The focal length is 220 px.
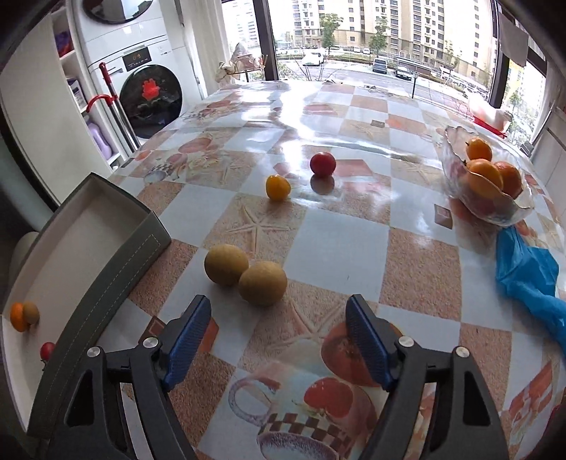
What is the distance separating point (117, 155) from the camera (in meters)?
0.904

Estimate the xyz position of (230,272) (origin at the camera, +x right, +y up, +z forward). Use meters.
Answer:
(-0.027, -0.018, 0.124)

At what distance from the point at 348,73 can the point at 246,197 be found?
10.985ft

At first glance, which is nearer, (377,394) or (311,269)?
(377,394)

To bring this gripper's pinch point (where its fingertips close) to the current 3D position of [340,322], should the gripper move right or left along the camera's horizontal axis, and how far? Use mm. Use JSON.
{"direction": "right", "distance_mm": 35}

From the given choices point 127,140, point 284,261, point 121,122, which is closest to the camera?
point 284,261

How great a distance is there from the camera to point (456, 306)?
4.17 inches

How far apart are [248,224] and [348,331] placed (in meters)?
0.106

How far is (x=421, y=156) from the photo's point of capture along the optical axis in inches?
7.89

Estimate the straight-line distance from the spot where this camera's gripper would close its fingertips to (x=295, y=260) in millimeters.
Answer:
30

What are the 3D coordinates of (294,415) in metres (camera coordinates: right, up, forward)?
(0.009, -0.092, 0.088)

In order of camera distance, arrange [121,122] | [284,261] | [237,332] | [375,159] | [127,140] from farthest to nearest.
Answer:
[127,140], [121,122], [375,159], [284,261], [237,332]

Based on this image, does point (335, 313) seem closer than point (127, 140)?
Yes

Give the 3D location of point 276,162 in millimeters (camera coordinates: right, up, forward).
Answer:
(0, 80, 210)

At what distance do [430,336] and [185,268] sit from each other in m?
0.173

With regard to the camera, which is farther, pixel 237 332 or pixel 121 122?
pixel 121 122

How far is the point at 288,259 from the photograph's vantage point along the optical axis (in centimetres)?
14.5

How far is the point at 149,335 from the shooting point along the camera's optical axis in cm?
12.1

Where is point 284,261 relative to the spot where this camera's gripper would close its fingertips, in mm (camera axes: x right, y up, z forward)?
(4, 23, 15)

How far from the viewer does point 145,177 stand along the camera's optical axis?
0.236 m

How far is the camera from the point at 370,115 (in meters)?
0.269

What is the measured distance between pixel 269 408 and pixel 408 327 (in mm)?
92

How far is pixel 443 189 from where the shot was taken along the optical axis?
0.167m

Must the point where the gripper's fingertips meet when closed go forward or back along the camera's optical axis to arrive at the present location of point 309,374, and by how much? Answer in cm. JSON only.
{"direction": "back", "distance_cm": 2.8}

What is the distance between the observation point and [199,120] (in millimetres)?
323

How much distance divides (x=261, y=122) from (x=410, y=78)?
386.0 centimetres

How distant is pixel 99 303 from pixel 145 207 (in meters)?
0.082
